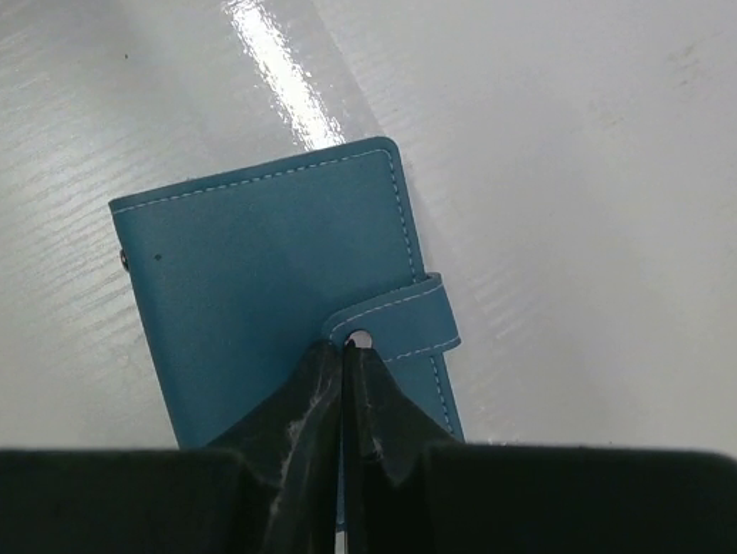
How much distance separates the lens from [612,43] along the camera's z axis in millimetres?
174

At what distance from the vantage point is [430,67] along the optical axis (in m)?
0.169

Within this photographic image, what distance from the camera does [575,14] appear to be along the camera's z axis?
17.3 centimetres

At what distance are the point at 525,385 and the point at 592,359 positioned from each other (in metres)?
0.023

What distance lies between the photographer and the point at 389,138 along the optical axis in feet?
0.501

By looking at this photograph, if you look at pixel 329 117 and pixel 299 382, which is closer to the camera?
pixel 299 382

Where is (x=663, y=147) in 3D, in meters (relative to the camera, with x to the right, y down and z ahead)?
(0.092, -0.040, 0.177)

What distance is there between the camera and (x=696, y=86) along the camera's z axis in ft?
0.583

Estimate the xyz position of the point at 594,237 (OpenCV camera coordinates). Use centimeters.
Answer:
(7.0, -1.2, 17.6)

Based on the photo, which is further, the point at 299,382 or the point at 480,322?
the point at 480,322

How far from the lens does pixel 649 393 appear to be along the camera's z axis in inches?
7.05

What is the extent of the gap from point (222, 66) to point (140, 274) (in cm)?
6.6

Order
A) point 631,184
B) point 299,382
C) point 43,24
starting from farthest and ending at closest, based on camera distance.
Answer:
point 631,184 > point 43,24 > point 299,382

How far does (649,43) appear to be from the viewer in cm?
17.6

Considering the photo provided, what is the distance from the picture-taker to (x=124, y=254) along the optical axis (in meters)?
0.144

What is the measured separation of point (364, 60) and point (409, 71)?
1.4 cm

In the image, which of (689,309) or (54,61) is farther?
(689,309)

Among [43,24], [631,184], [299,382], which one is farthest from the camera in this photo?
[631,184]

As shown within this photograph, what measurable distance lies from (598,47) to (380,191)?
0.280 feet

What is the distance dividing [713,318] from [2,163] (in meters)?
0.222

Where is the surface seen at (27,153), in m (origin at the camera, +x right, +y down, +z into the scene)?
(-0.098, -0.035, 0.157)

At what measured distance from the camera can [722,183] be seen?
0.589 feet
